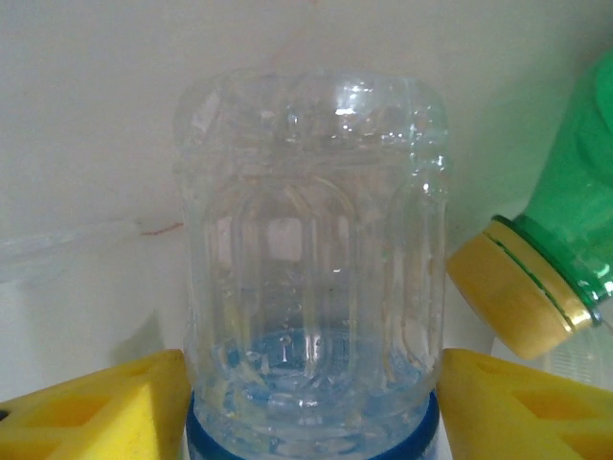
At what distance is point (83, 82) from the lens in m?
0.121

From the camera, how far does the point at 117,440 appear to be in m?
0.060

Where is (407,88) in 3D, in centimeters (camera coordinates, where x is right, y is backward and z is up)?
(3.0, -11.2, 4.2)

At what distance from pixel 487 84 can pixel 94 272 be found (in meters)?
0.145

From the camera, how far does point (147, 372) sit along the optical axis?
7.9cm

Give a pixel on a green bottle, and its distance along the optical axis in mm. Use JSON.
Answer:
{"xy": [575, 220], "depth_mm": 78}

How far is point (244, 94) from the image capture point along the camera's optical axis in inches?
4.55

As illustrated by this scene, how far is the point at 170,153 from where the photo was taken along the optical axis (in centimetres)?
12.3

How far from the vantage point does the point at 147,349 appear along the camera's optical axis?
0.140 metres

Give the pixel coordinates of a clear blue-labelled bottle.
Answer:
(311, 249)

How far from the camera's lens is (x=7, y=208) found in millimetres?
133

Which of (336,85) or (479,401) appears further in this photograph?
(336,85)

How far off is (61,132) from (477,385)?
0.142m

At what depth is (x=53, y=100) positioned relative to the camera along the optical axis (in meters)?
0.123

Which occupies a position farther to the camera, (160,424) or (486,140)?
(486,140)

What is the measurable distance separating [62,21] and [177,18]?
38mm

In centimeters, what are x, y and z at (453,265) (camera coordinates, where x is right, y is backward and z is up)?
(3.5, -9.0, -0.9)

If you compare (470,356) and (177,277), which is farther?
(177,277)

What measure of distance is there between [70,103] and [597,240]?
0.497ft
